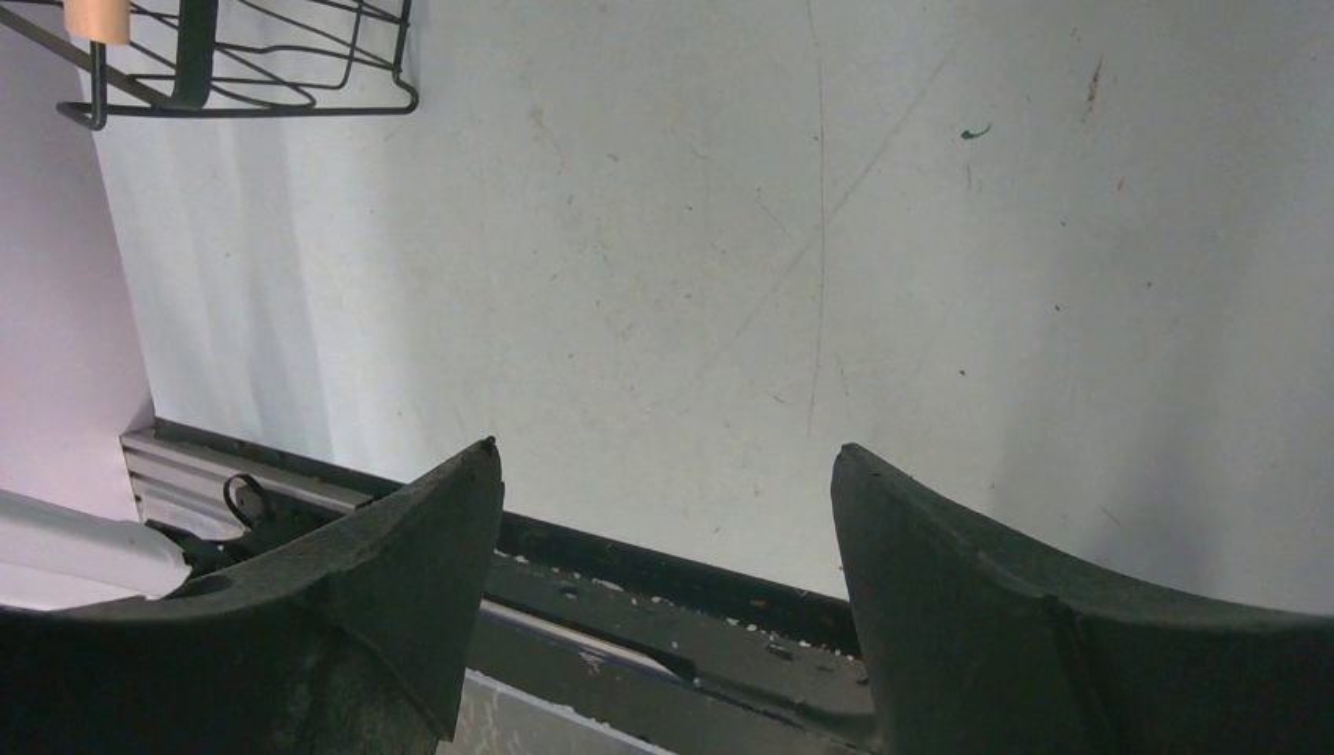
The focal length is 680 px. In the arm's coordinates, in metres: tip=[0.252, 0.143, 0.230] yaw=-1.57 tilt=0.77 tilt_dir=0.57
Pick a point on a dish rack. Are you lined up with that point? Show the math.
Dish rack: at (183, 58)
Where the gripper would land if lowered vertically: (874, 309)
Error right in the picture ≈ -0.270 m
Error up in the picture ≈ 0.114 m
Picture right, in the arm's axes = (cos(yaw), sin(yaw)) = (cos(-1.57), sin(-1.57)) = (0.001, -1.000)
Picture up, in the arm's axes = (-sin(yaw), cos(yaw)) = (1.000, 0.001)
Move = error right × picture right + error up × picture up = -0.270 × (0.001, -1.000) + 0.114 × (1.000, 0.001) = (0.114, 0.270) m
New position = tip + move = (0.252, 0.143) + (0.114, 0.270) = (0.366, 0.413) m
Length of the move = √(0.114² + 0.270²) = 0.293 m
Lined up (within 0.02 m)? 0.293 ≥ 0.02, so no
